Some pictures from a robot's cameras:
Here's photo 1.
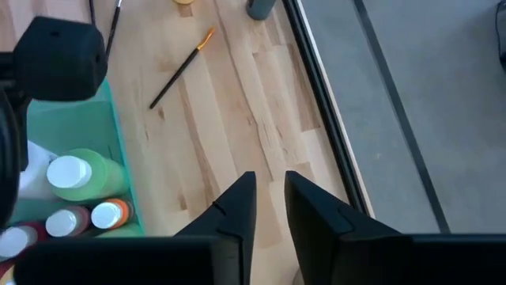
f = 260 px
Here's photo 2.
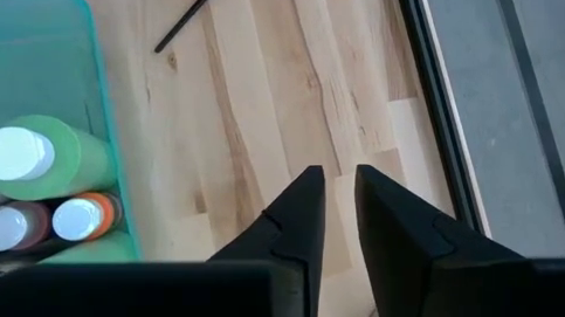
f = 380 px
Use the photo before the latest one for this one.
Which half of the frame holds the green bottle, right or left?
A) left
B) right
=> A) left
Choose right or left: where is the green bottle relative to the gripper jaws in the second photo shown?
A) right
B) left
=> B) left
